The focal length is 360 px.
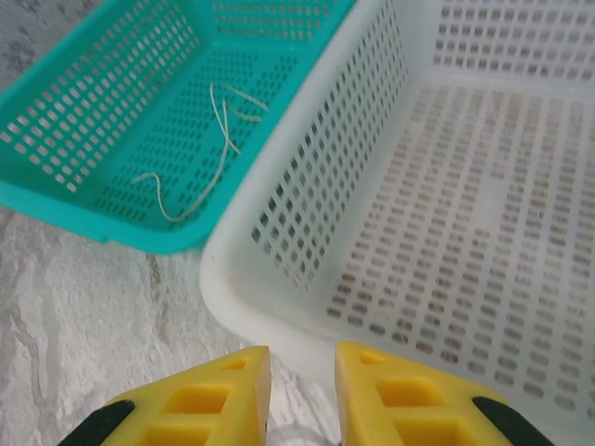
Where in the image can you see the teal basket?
(84,200)

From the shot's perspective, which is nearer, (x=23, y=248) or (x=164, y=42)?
(x=23, y=248)

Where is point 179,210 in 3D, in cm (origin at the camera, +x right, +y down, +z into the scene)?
(-11.1, -1.2, 33.7)

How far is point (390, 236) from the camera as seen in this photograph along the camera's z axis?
27.9cm

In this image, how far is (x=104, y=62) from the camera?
367mm

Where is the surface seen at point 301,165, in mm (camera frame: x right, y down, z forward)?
(2, -37, 230)

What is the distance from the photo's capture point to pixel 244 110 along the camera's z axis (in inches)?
15.54

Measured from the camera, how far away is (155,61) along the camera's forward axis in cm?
41.7

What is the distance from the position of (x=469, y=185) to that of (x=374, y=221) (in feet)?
0.27

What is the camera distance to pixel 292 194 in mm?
227

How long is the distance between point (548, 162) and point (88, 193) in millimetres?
421

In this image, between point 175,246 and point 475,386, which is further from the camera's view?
point 175,246

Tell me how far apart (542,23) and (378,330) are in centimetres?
28.5

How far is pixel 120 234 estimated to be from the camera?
0.661 ft

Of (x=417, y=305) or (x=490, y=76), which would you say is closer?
(x=417, y=305)

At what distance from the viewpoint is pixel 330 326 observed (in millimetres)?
253

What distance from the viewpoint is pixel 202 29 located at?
46.1cm

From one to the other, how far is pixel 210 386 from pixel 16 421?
0.29 meters
